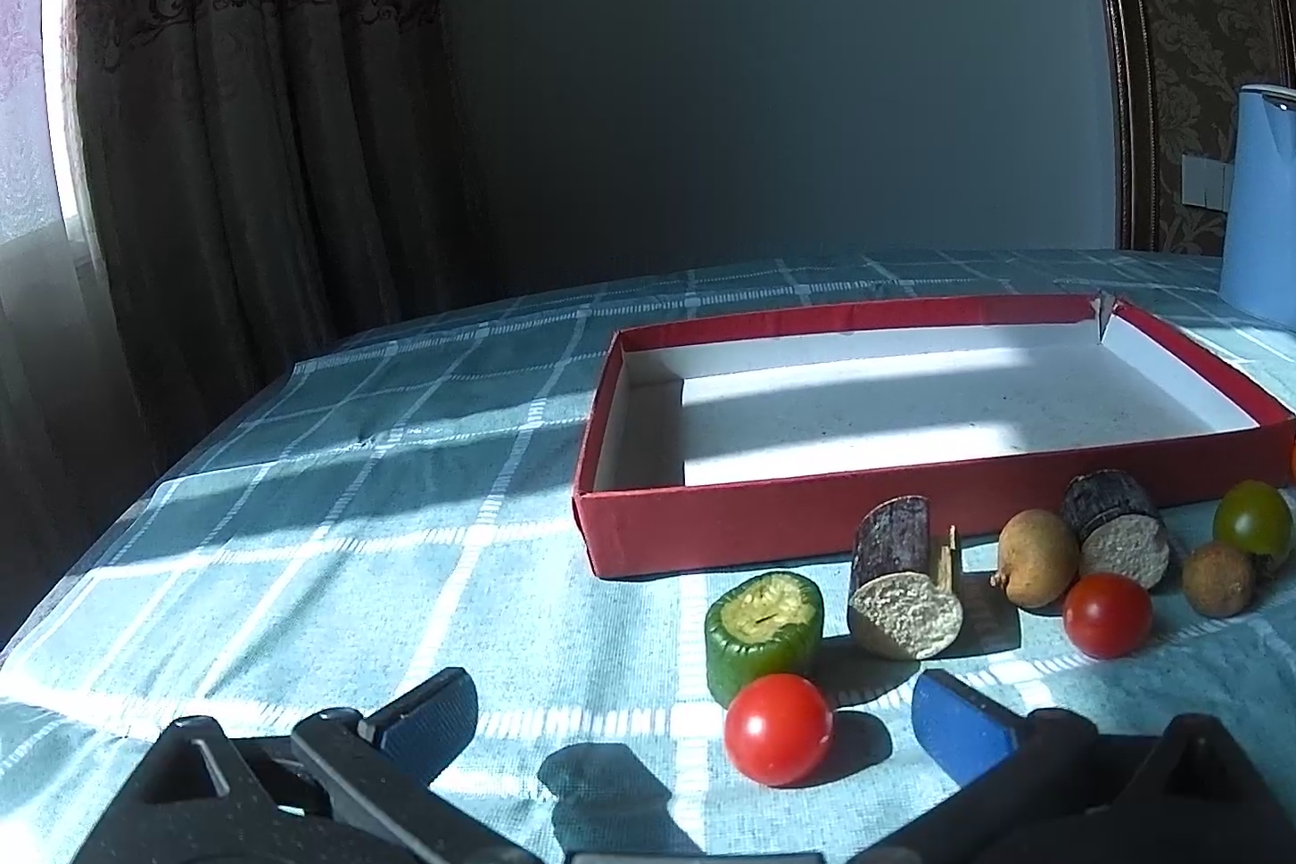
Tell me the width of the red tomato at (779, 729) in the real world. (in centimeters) Approximately 2.6 cm
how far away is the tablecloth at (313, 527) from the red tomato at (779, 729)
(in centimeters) Approximately 26.1 cm
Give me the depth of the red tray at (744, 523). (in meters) Approximately 0.220 m
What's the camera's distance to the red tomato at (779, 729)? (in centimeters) Approximately 14.4 cm
